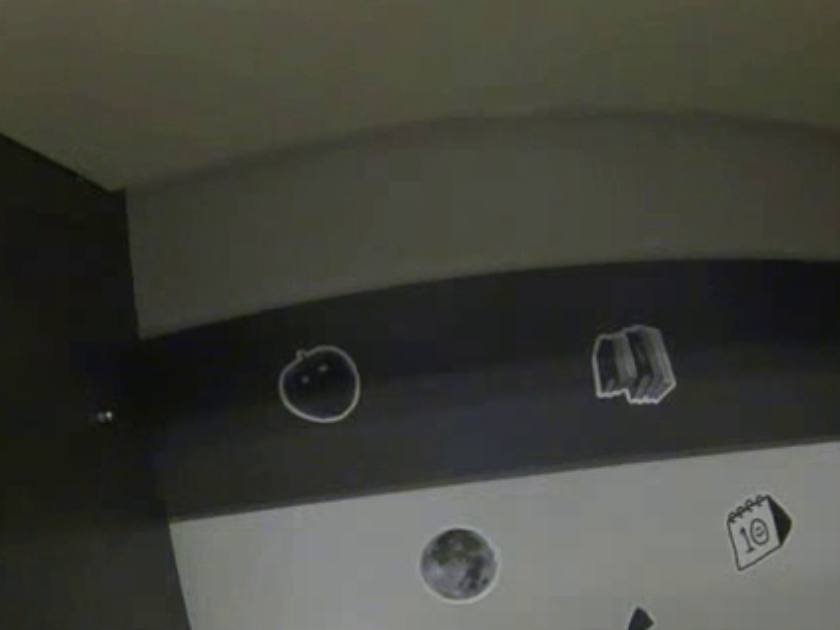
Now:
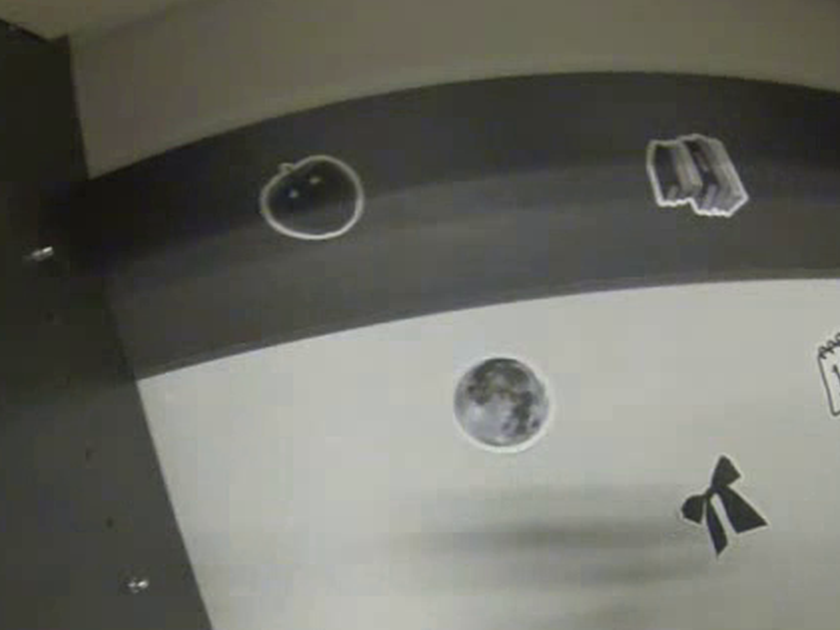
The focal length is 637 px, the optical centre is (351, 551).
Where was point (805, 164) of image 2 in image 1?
[735, 342]
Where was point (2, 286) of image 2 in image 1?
[73, 446]
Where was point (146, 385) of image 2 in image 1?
[177, 528]
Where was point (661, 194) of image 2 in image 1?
[600, 386]
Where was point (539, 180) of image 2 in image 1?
[503, 378]
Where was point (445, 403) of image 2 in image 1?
[414, 563]
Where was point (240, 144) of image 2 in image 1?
[265, 328]
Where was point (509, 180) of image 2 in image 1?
[479, 378]
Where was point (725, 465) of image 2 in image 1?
[640, 615]
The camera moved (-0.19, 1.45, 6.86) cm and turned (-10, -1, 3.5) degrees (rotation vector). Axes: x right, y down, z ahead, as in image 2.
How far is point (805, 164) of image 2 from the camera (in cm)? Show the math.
In image 1: (735, 342)
Lens distortion: too large to triangulate
Estimated depth ~ 17.1 cm
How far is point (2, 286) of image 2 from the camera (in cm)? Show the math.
In image 1: (73, 446)
Lens distortion: too large to triangulate
Estimated depth ~ 17.7 cm
